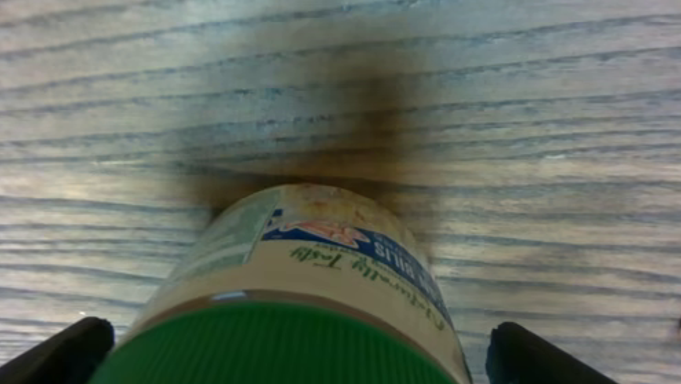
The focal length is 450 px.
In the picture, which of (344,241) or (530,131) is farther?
(530,131)

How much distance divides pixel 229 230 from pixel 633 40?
10.4cm

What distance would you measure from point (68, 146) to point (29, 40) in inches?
1.15

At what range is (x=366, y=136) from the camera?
117mm

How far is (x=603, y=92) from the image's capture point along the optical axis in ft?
0.370

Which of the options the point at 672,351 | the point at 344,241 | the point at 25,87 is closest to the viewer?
the point at 344,241

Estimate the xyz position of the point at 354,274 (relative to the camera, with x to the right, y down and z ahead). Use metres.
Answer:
(0.002, 0.015, 0.082)

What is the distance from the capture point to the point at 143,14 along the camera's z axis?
0.108m

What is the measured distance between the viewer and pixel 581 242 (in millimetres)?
124

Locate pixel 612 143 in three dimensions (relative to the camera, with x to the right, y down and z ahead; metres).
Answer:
(0.068, -0.012, 0.117)

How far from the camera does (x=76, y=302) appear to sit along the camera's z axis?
0.133 metres

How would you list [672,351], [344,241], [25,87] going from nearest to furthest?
[344,241] → [25,87] → [672,351]

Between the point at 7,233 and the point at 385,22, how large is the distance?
12.5 centimetres

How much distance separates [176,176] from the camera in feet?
0.396

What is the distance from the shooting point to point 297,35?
0.109m

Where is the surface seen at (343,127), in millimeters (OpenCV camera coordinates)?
(0, -17, 116)

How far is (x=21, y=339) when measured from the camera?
0.137 m

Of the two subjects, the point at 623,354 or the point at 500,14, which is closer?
the point at 500,14

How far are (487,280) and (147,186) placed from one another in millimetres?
98

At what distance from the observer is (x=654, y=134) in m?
0.116

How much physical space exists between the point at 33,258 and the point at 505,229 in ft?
0.452

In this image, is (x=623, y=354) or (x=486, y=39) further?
(x=623, y=354)

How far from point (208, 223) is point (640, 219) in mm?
115
